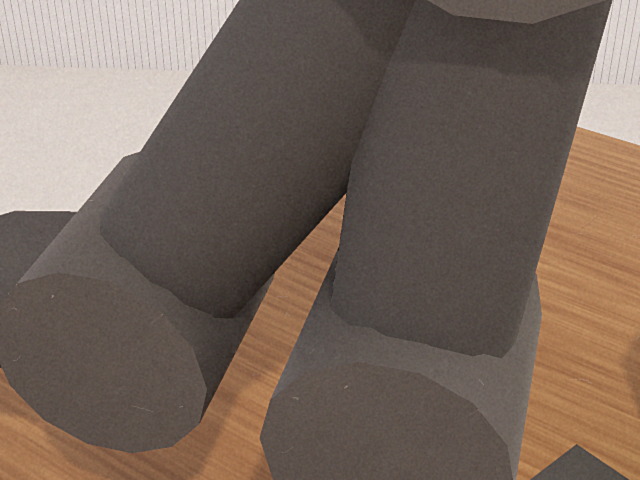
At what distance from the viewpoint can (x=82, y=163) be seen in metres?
2.513

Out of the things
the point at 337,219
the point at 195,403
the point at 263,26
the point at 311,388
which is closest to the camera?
the point at 263,26

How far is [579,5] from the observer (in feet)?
0.968

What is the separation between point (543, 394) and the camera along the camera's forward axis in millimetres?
682

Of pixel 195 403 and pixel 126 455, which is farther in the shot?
pixel 126 455

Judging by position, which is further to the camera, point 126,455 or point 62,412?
point 126,455

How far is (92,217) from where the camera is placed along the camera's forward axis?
0.479 m

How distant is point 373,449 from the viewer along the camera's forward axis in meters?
0.413

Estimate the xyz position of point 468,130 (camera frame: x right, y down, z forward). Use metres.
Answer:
(0.048, -0.036, 0.344)

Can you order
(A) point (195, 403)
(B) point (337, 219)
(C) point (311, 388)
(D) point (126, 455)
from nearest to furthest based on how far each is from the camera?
1. (C) point (311, 388)
2. (A) point (195, 403)
3. (D) point (126, 455)
4. (B) point (337, 219)

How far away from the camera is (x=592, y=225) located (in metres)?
0.842

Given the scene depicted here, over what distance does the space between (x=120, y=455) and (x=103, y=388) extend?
0.181m

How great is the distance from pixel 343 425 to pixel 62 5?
262.8 centimetres

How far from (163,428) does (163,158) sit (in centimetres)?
13.0

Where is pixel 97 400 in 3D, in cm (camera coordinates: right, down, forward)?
(-10.0, 7.2, 47.7)

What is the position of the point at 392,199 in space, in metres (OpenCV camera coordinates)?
(0.025, -0.014, 0.372)

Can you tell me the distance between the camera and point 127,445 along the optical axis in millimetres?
489

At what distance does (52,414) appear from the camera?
0.491 m

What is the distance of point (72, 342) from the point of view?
46.1 centimetres

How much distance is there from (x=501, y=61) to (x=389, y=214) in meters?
0.073

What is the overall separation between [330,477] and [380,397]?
0.052 meters

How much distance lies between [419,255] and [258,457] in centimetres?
29.8
